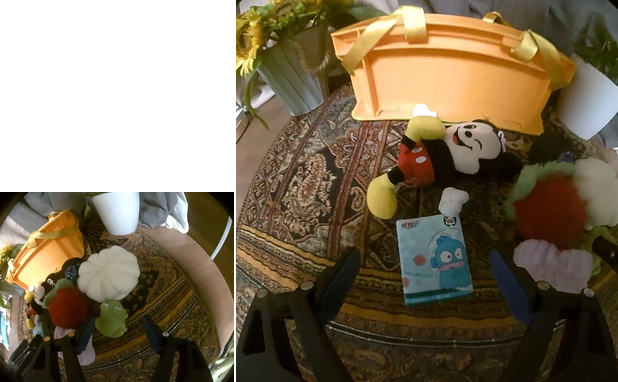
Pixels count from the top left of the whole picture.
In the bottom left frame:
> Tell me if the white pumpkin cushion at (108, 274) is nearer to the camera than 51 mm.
No
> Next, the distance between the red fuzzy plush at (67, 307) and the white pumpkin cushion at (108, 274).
Roughly 82 mm in a straight line.
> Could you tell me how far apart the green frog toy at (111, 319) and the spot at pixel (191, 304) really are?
About 155 mm.
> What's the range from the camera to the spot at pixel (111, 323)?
The camera is 122 mm from the spot at pixel (111, 323).
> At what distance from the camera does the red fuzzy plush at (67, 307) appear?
It's roughly 124 mm from the lens.
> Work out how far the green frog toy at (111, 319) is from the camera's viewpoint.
120 mm or so.
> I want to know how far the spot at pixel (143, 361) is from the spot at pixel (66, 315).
Approximately 147 mm.
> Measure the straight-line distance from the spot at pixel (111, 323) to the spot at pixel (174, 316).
110 mm
